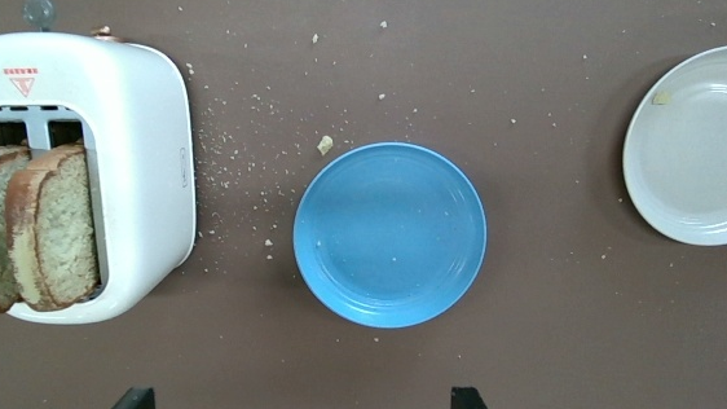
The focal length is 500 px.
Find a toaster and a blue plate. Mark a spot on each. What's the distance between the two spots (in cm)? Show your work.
Toaster: at (45, 89), depth ≈ 35.1 cm
Blue plate: at (391, 234), depth ≈ 53.4 cm
Offset in the image plane ≈ 28.6 cm
Depth offset = 53.4 - 35.1 = 18.3 cm
Straight-line distance = √(offset in the image plane² + depth offset²) = √(28.6² + 18.3²) = 34.0 cm
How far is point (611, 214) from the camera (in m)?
0.532
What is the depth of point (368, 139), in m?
0.517
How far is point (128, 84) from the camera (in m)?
0.371
